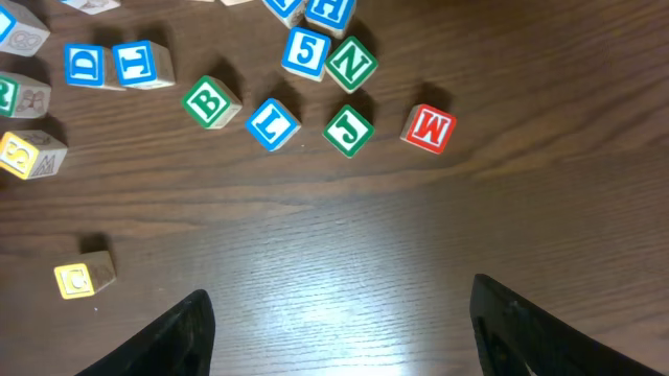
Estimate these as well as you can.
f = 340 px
Suppose the blue block at <273, 124> stays put and the yellow block at <19, 153> gets nudged toward it. Seen from the camera, does the yellow block at <19, 153> slide right or left? right
If the blue block at <273, 124> slides left in the image, does the sideways gap between it and the yellow block at <19, 153> get smaller? yes
Sorting by position in the frame with the lowest in the image listed first, which of the wooden block at <87, 275> or the yellow block at <19, 153> comes first? the wooden block
